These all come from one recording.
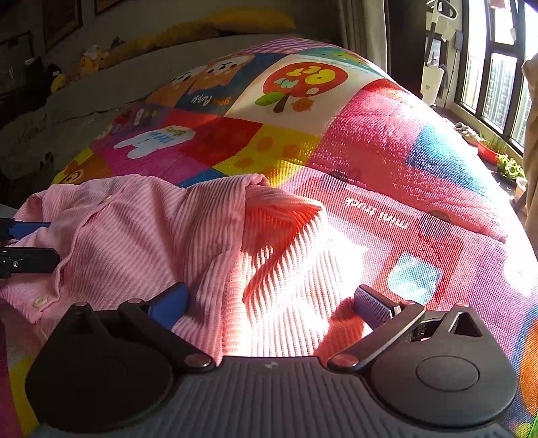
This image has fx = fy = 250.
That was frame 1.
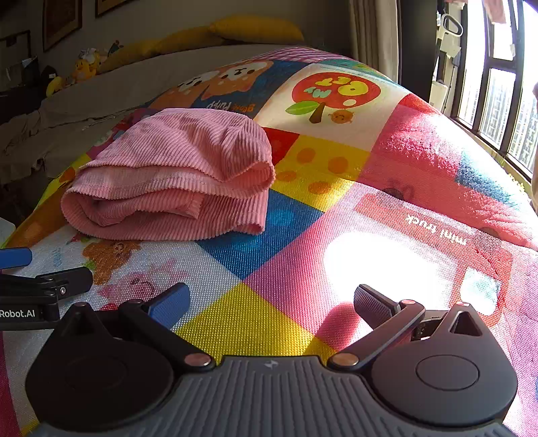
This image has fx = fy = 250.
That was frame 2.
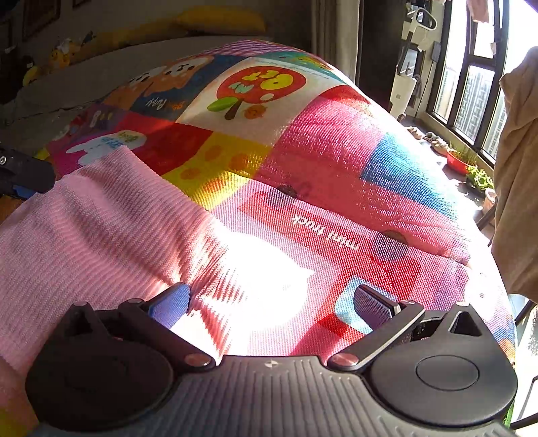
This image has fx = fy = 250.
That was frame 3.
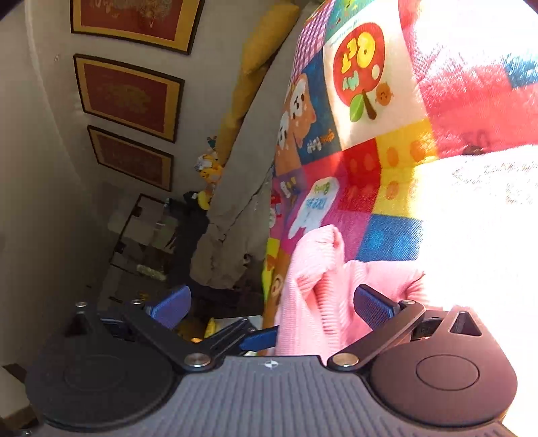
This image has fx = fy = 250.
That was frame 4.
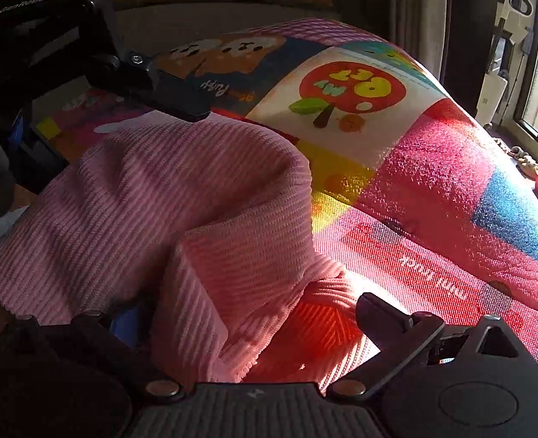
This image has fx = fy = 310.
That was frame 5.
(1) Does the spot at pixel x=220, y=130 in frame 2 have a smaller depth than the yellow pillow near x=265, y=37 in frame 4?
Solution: Yes
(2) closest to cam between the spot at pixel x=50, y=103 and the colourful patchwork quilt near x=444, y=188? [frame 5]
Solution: The colourful patchwork quilt near x=444, y=188
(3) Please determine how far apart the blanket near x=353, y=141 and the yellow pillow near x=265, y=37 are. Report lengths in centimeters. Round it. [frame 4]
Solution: About 90 centimeters
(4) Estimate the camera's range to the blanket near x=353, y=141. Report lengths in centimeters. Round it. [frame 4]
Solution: About 31 centimeters
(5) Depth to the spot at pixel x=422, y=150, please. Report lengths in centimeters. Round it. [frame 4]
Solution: About 19 centimeters
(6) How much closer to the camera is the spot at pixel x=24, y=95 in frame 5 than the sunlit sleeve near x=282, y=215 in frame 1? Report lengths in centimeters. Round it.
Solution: 8 centimeters
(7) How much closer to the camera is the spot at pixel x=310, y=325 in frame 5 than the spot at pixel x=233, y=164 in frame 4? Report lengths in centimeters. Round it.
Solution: 159 centimeters
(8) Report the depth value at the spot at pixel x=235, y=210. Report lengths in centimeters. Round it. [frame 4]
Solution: About 213 centimeters
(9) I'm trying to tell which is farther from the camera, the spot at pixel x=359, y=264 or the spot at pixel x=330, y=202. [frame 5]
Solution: The spot at pixel x=330, y=202
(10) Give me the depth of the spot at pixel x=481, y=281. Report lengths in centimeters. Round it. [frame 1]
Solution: About 13 centimeters
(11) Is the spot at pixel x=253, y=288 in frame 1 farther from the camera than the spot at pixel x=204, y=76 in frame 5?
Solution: No
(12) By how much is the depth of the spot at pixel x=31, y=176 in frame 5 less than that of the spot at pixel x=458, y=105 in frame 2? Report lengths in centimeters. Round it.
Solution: 208 centimeters
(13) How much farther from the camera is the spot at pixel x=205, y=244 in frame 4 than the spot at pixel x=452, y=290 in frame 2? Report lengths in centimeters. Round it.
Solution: 229 centimeters
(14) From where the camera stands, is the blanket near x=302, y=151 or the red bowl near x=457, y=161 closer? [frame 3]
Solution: The blanket
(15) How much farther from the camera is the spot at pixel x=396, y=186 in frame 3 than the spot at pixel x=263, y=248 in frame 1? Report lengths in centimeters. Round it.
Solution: 3 centimeters
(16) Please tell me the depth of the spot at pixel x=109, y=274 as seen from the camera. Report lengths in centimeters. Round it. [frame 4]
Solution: About 378 centimeters
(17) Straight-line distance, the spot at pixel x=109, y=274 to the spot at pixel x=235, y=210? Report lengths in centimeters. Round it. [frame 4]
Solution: About 323 centimeters
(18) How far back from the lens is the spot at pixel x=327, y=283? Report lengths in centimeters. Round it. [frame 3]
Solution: About 16 centimeters
